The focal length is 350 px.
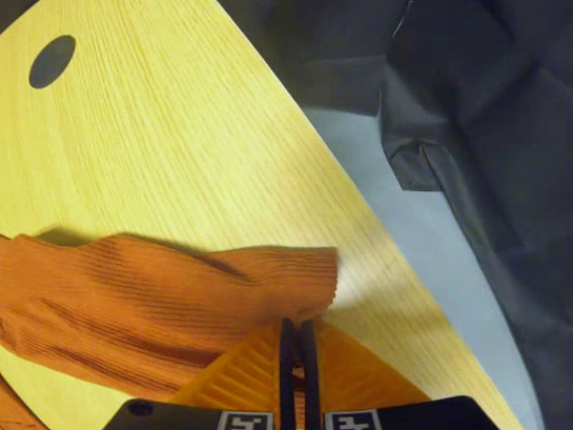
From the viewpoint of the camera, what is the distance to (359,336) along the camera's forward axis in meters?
0.154

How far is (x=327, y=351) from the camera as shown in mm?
117

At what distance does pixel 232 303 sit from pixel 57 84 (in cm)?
22.8

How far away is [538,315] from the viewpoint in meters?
0.612

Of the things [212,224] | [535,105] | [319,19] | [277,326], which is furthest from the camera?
[319,19]

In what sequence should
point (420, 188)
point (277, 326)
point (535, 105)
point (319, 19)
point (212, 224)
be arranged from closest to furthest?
point (277, 326) → point (212, 224) → point (535, 105) → point (319, 19) → point (420, 188)

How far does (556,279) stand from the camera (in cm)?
49.5

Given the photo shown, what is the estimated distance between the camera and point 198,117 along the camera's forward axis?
17.7cm

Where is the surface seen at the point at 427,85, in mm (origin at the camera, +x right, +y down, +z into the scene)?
(279, -281, 575)

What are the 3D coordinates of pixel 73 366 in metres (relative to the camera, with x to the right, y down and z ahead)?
(-0.126, 0.108, 0.152)

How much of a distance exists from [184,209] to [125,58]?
13.2 centimetres

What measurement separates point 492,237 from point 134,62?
2.398ft

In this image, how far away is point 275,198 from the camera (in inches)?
6.53

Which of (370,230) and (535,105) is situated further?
(535,105)

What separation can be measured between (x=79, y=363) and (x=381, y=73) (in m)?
0.796

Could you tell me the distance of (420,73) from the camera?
56.9cm

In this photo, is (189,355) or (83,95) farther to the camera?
(83,95)

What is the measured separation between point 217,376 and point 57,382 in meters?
0.192

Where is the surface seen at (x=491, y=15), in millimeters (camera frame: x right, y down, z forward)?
(257, -271, 290)

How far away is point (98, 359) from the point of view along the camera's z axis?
15.4 cm

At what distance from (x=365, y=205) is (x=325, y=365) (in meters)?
0.086

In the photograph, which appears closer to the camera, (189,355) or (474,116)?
(189,355)

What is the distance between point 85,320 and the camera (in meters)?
0.156
